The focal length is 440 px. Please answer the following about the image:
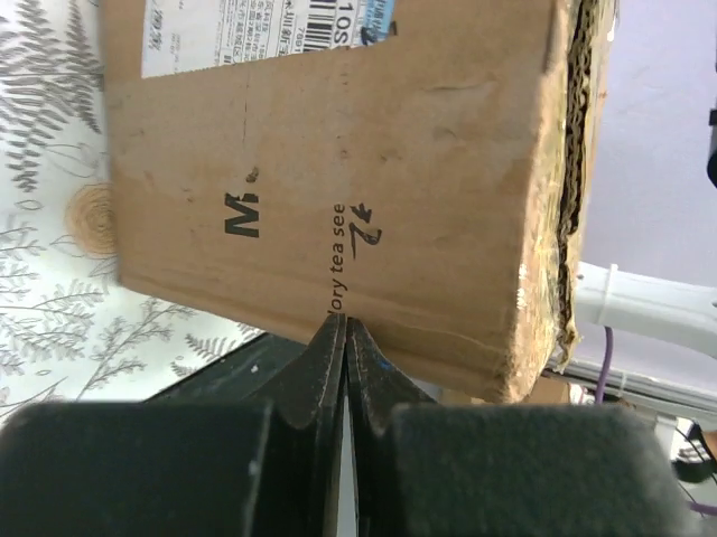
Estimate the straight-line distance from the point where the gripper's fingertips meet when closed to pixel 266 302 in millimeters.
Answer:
41

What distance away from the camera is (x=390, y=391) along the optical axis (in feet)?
0.273

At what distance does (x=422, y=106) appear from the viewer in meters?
0.125

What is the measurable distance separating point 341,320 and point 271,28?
4.05 inches

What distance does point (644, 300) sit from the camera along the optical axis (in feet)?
1.433

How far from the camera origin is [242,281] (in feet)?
0.595

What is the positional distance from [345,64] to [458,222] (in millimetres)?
62

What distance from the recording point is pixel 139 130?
205mm

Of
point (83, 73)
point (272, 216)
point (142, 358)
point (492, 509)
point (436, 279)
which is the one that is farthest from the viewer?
point (142, 358)

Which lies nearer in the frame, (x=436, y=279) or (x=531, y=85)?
(x=531, y=85)

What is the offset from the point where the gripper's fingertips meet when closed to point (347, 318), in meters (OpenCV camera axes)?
(0.001, -0.004, -0.010)

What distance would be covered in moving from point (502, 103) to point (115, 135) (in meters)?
0.190

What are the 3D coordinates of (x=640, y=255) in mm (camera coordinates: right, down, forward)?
(466, -27, 698)

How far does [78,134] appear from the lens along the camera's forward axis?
0.711ft

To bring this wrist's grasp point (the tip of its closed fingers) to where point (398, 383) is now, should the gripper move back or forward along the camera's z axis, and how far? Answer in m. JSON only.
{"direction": "back", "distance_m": 0.061}

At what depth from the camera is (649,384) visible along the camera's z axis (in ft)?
2.331

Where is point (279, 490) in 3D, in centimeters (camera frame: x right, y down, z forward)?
(-0.6, 2.0, 3.9)

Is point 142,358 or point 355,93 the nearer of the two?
point 355,93

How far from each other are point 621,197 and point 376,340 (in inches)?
27.38

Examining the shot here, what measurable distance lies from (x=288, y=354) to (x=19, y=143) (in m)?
0.244

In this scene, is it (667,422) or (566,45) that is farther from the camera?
(667,422)

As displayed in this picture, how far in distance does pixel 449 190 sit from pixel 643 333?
43.9cm

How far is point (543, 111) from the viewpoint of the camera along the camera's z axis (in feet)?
0.359

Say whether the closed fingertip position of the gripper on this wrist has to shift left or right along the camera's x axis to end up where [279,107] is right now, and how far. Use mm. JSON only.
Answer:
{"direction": "left", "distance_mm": 23}

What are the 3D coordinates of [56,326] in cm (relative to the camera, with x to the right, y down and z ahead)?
(-15.0, 2.7, 22.2)

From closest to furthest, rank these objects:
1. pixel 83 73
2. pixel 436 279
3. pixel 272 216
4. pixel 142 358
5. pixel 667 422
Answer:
pixel 436 279, pixel 272 216, pixel 83 73, pixel 142 358, pixel 667 422

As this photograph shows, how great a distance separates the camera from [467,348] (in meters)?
0.129
